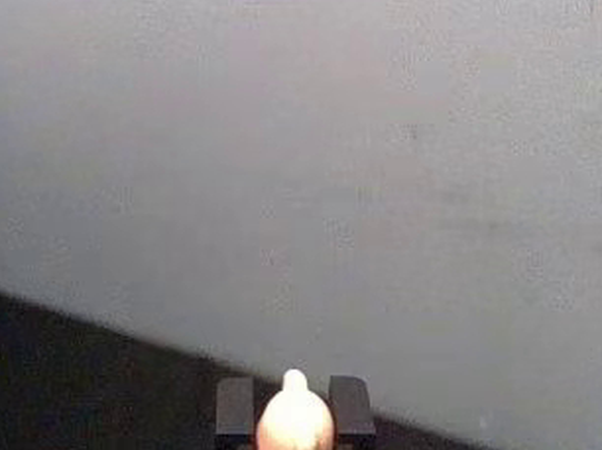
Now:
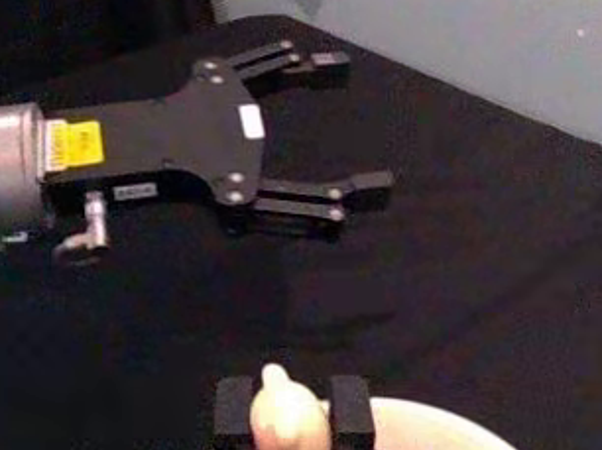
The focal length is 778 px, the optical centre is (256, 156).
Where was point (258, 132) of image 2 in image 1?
out of view
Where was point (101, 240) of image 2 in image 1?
out of view
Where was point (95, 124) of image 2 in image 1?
out of view
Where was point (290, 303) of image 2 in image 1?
out of view
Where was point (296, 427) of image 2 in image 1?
moved
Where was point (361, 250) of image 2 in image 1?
out of view
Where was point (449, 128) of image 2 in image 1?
[86, 365]
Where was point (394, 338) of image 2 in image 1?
out of view
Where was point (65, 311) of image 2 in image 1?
out of view
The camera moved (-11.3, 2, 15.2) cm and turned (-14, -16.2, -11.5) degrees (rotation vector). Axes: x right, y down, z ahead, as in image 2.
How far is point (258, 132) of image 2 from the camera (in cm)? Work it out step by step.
Match in image 1: out of view, so can't triangulate
Depth by eye: about 34.2 cm
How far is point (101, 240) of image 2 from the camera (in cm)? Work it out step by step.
Match in image 1: out of view, so can't triangulate
Depth by eye: about 31.7 cm
